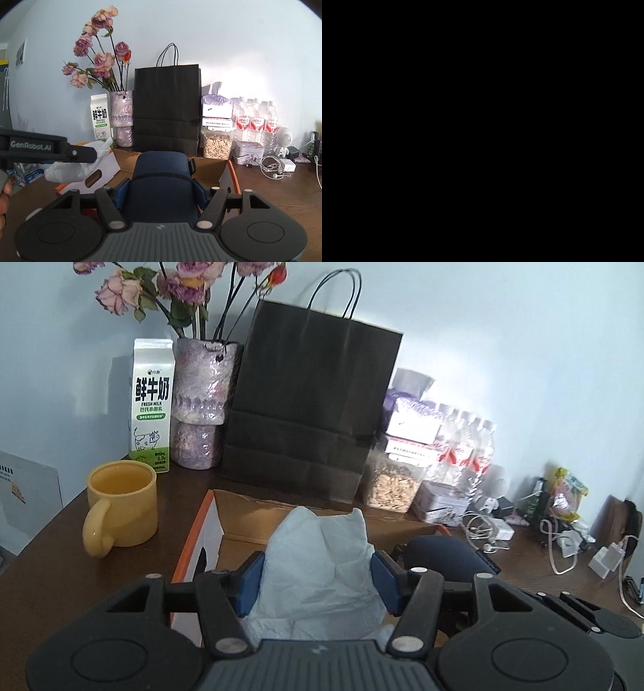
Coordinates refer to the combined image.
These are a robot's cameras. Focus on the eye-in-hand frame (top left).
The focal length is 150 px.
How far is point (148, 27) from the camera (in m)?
0.519
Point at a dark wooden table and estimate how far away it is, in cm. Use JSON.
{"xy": [281, 193], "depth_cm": 29.1}
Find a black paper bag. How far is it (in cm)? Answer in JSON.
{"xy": [167, 106], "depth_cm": 52.4}
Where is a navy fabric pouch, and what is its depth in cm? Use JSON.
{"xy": [162, 177], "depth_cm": 12.0}
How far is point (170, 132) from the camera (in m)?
0.546
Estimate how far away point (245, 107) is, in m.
0.497
